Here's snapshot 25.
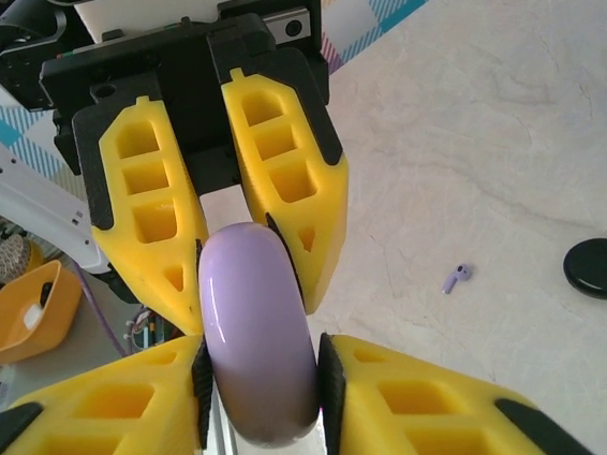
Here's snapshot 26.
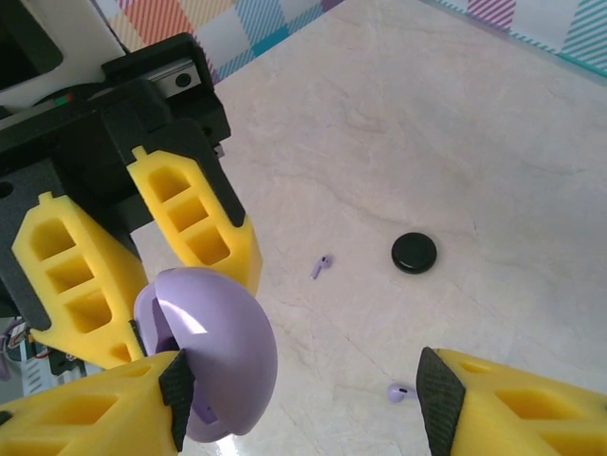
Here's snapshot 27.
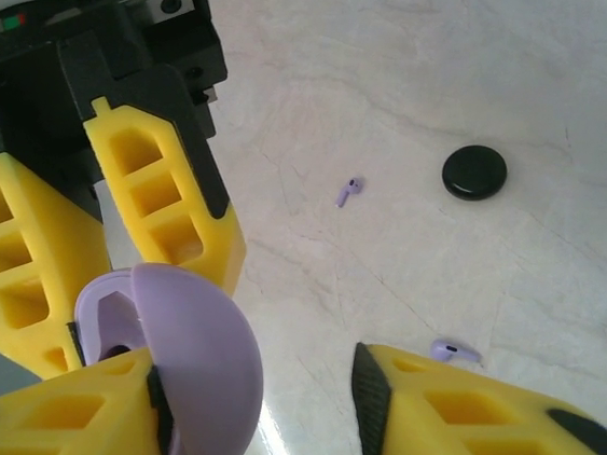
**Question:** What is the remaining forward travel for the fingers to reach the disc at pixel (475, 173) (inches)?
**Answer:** Around 10.2 inches.

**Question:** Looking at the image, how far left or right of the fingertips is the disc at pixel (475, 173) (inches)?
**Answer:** 7.0 inches right.

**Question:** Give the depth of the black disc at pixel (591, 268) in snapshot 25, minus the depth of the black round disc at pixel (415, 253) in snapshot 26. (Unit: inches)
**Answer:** -3.6 inches.

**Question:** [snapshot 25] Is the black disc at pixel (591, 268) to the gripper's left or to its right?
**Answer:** Right.

